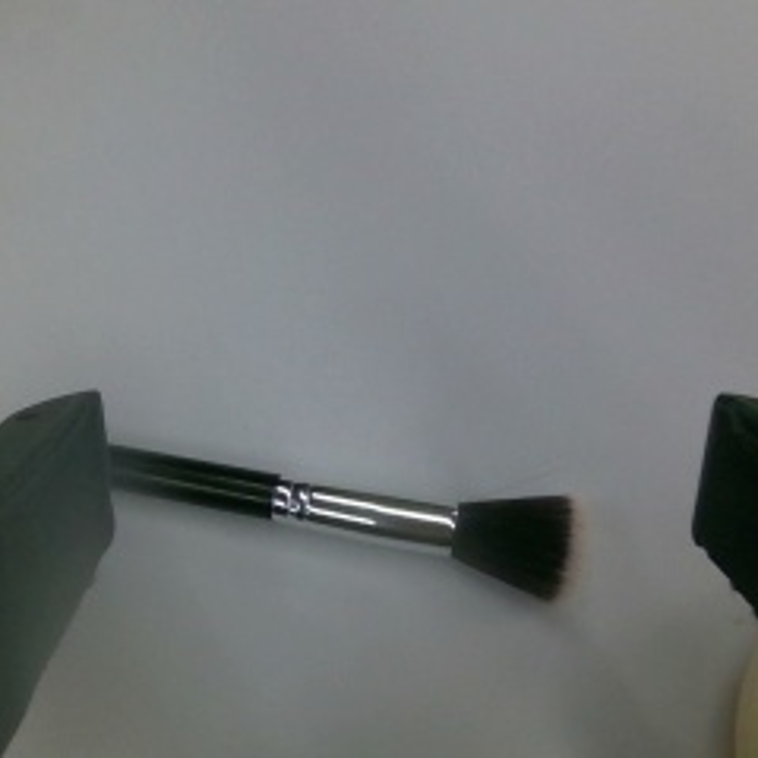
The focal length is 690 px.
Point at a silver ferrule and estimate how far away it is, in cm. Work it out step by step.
Position in the image: (409, 522)
Edges: (273, 495), (453, 531)
Size in pixels = √((453 − 273)² + (531 − 495)²) = 184 px
Physical size ≈ 4.6 cm
Distance = focal length × physical size / size in pixels = 690 × 4.6 / 184 = 17.2 cm
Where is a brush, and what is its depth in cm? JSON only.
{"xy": [500, 535], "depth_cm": 16.6}
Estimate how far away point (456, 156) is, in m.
0.215
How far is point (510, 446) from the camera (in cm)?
18.4
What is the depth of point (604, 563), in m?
0.173
